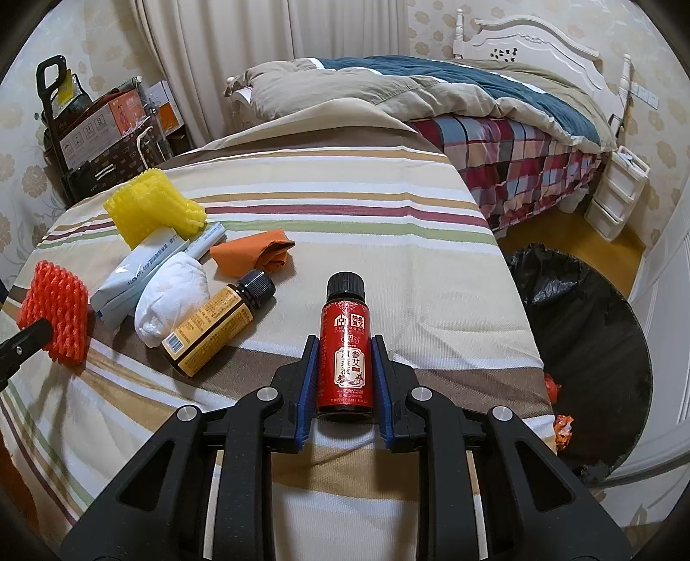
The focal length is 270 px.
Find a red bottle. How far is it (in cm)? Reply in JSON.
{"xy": [346, 384], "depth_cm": 9.6}
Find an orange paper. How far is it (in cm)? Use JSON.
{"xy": [264, 250], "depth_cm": 14.7}
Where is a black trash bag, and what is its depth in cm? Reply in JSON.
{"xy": [571, 308], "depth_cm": 25.3}
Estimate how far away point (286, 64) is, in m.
0.78
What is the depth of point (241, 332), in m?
0.14
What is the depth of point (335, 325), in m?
0.11
